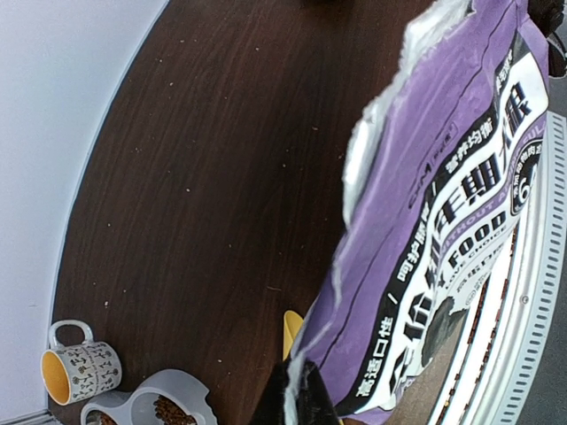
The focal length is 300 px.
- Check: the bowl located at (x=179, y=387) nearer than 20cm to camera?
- No
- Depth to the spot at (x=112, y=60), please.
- The depth of the spot at (x=112, y=60) is 51.4cm.
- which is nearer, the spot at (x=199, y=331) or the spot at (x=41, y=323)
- Between the spot at (x=199, y=331) and the spot at (x=41, y=323), the one more in the foreground is the spot at (x=199, y=331).
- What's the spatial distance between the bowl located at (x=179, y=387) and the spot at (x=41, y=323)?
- A straight line from the bowl located at (x=179, y=387) to the spot at (x=41, y=323) would be 42.0cm long.
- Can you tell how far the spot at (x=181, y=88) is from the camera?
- Along the camera's viewing axis, the spot at (x=181, y=88) is 47.5cm out.
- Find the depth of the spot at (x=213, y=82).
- The camera is separated from the spot at (x=213, y=82) by 45.8cm.
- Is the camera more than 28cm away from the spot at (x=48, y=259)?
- Yes
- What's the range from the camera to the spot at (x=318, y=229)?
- In this image, the depth of the spot at (x=318, y=229) is roughly 37.0cm.
